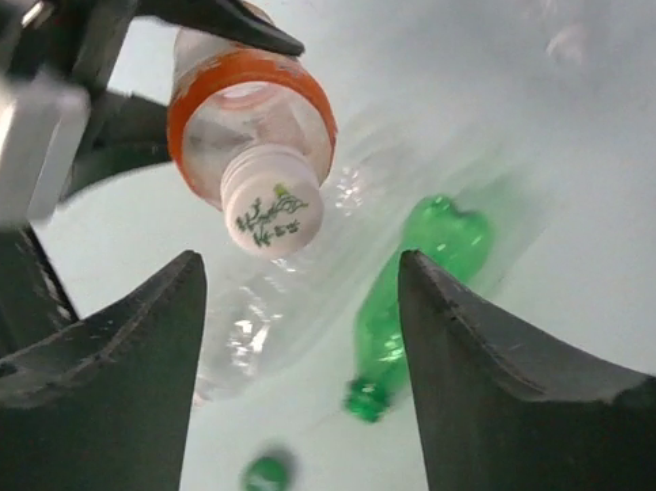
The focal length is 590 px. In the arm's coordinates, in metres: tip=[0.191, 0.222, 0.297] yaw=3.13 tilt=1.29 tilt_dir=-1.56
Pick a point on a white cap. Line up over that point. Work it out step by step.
White cap: at (270, 197)
Going straight down, the gripper lands at: (336, 377)
Error right in the image ≈ -0.009 m
Error up in the image ≈ 0.023 m
Image right, in the arm's axes = (cos(yaw), sin(yaw)) = (cos(3.13), sin(3.13)) = (-1.000, 0.012)
Image up, in the arm's axes = (-sin(yaw), cos(yaw)) = (-0.012, -1.000)
Move = error right * image right + error up * image up = -0.009 * (-1.000, 0.012) + 0.023 * (-0.012, -1.000) = (0.009, -0.023) m
Target = tip + move = (0.191, 0.222) + (0.009, -0.023) = (0.200, 0.199) m
Length of the move = sqrt(0.009^2 + (-0.023)^2) = 0.025 m
Lined up already (within 0.02 m)? 0.025 >= 0.02, so no
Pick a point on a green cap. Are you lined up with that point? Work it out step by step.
Green cap: at (266, 474)
Going straight down, the gripper lands at: (336, 377)
Error right in the image ≈ -0.048 m
Error up in the image ≈ -0.063 m
Image right, in the arm's axes = (cos(yaw), sin(yaw)) = (cos(3.13), sin(3.13)) = (-1.000, 0.012)
Image up, in the arm's axes = (-sin(yaw), cos(yaw)) = (-0.012, -1.000)
Move = error right * image right + error up * image up = -0.048 * (-1.000, 0.012) + (-0.063) * (-0.012, -1.000) = (0.049, 0.062) m
Target = tip + move = (0.191, 0.222) + (0.049, 0.062) = (0.240, 0.284) m
Length of the move = sqrt(0.049^2 + 0.062^2) = 0.079 m
Lined up (within 0.02 m)? 0.079 >= 0.02, so no
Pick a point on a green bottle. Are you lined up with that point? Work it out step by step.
Green bottle: at (447, 231)
Going straight down, the gripper lands at: (336, 377)
Error right in the image ≈ 0.078 m
Error up in the image ≈ 0.087 m
Image right, in the arm's axes = (cos(yaw), sin(yaw)) = (cos(3.13), sin(3.13)) = (-1.000, 0.012)
Image up, in the arm's axes = (-sin(yaw), cos(yaw)) = (-0.012, -1.000)
Move = error right * image right + error up * image up = 0.078 * (-1.000, 0.012) + 0.087 * (-0.012, -1.000) = (-0.079, -0.086) m
Target = tip + move = (0.191, 0.222) + (-0.079, -0.086) = (0.112, 0.136) m
Length of the move = sqrt((-0.079)^2 + (-0.086)^2) = 0.117 m
Lined up (within 0.02 m)? 0.117 >= 0.02, so no
